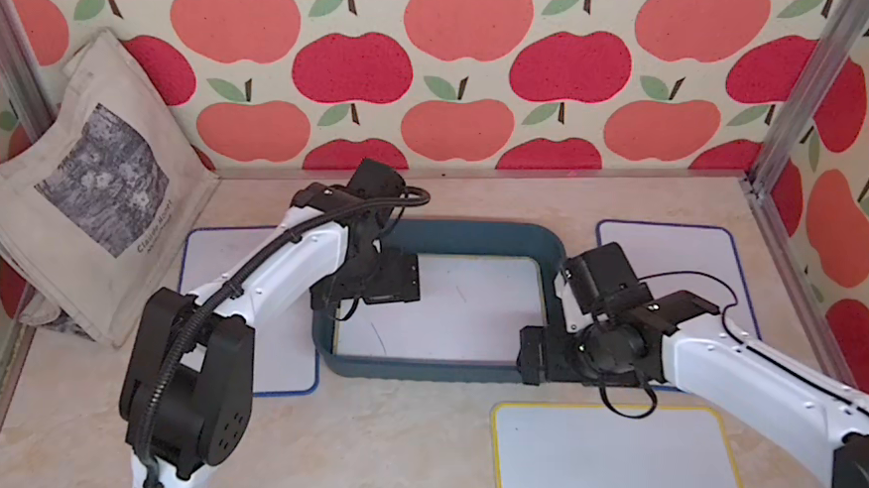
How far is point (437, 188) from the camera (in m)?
1.217
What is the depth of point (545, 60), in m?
1.127
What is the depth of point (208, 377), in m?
0.560
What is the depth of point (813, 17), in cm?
104.3
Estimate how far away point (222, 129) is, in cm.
120.3
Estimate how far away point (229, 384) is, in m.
0.554
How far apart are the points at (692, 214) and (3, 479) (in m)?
1.070
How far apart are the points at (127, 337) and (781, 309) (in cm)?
95.2
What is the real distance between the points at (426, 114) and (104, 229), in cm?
52.5
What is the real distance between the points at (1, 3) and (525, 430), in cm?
91.9
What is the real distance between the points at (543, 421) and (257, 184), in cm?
59.6
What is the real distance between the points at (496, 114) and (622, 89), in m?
0.201
